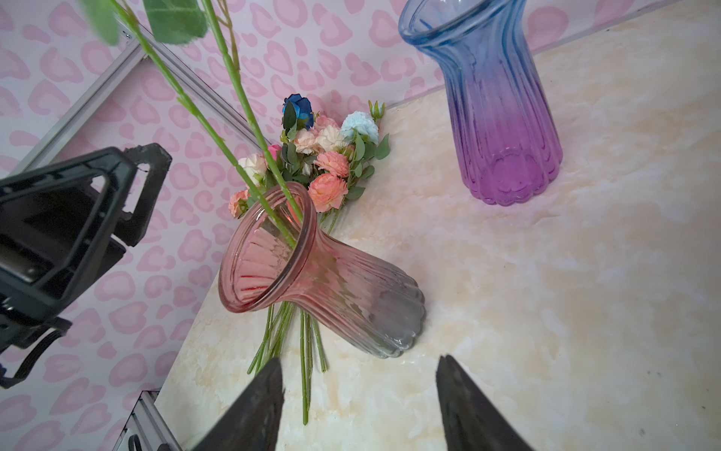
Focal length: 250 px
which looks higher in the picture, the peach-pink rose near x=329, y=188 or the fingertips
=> The peach-pink rose near x=329, y=188.
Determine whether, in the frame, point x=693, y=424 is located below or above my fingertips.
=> Below.
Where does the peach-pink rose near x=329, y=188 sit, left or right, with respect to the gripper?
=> Left.
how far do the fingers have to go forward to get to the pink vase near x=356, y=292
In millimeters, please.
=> 118 mm.
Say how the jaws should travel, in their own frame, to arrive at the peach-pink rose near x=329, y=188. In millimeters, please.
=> Left 46 mm, down 56 mm, forward 360 mm.
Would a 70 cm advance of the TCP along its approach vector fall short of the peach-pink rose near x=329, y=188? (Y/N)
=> N.
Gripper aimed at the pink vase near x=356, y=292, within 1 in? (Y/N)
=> N.
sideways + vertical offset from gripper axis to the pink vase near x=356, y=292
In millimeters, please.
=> Right 1 mm, down 65 mm.
